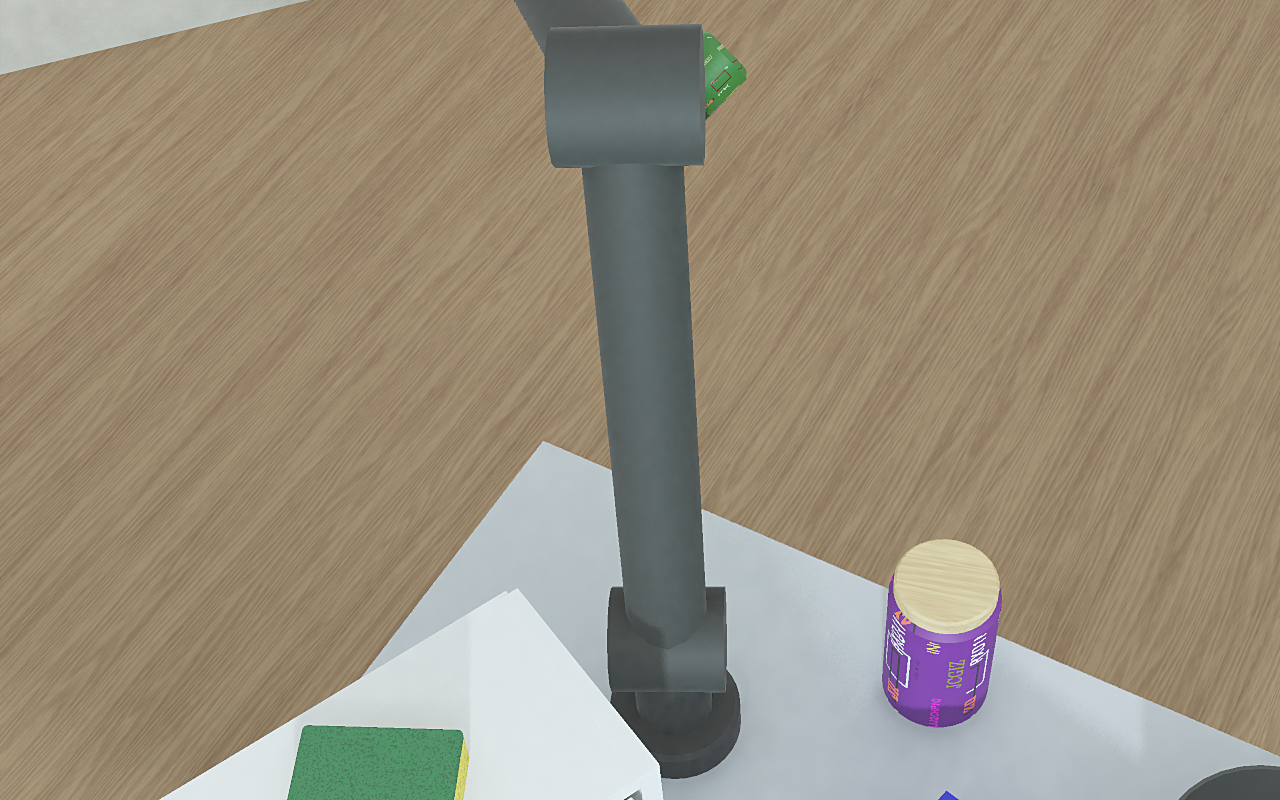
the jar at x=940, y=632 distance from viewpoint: 1.33 m.
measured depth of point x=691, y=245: 2.98 m.
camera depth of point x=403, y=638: 1.52 m.
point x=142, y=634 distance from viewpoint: 2.55 m.
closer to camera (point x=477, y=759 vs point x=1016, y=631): Point x=477, y=759.
